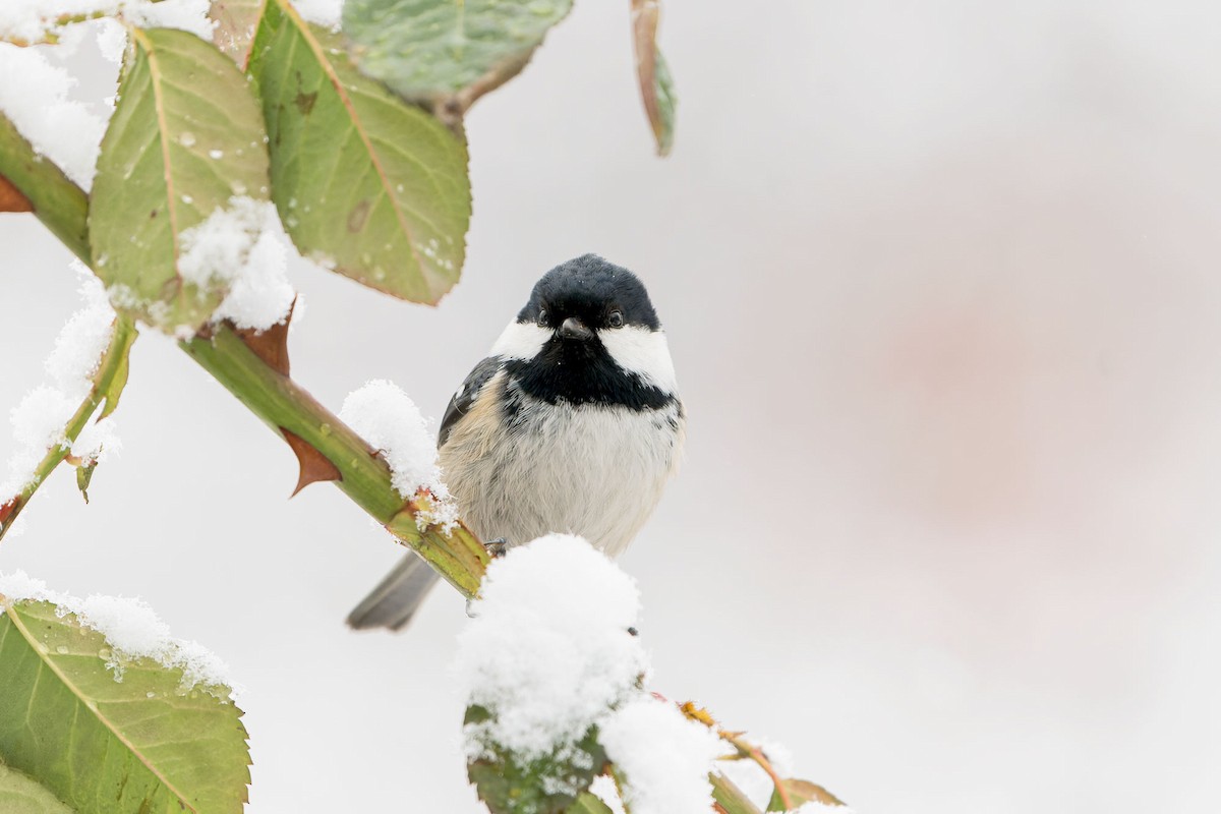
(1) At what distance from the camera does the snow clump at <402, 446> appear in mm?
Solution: 363
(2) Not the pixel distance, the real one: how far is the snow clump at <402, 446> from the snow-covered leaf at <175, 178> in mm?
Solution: 74
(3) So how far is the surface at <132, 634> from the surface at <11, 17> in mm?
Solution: 132
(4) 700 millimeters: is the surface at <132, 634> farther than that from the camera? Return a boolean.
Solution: False
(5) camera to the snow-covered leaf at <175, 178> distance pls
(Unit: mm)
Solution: 330
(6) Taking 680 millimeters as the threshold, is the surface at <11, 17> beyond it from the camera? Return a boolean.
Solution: False
